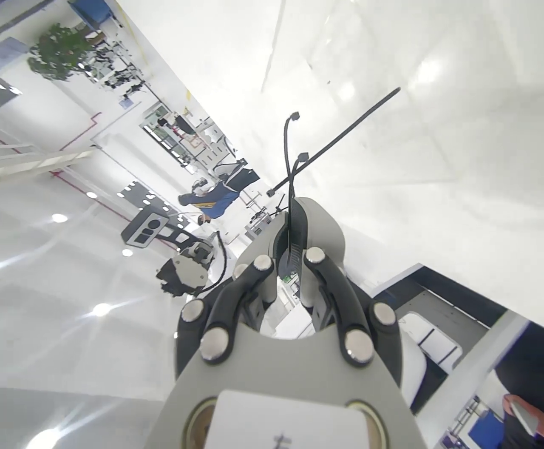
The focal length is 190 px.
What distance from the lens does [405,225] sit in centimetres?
19.8

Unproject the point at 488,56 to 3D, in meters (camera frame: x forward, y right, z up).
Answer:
(0.070, 0.074, 0.057)

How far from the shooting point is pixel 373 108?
0.12 m

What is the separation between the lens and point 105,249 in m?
4.54

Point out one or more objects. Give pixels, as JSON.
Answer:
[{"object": "zip tie", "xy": [286, 149]}]

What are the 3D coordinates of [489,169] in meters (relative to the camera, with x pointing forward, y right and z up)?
(0.098, 0.104, 0.021)

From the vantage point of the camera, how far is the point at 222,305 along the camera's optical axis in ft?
0.22

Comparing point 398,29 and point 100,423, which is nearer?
point 398,29

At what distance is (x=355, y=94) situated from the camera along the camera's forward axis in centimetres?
12.7

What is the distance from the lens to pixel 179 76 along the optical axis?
0.49 metres

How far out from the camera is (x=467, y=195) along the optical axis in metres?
0.12

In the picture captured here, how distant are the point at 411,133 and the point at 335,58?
0.221 ft

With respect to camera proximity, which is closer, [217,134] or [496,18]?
[496,18]

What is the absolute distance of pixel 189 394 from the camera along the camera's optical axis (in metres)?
0.05

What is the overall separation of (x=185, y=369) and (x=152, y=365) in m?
5.77

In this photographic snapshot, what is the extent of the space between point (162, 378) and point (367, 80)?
5.86 metres

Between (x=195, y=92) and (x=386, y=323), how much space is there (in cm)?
60.8

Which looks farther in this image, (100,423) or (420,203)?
(100,423)
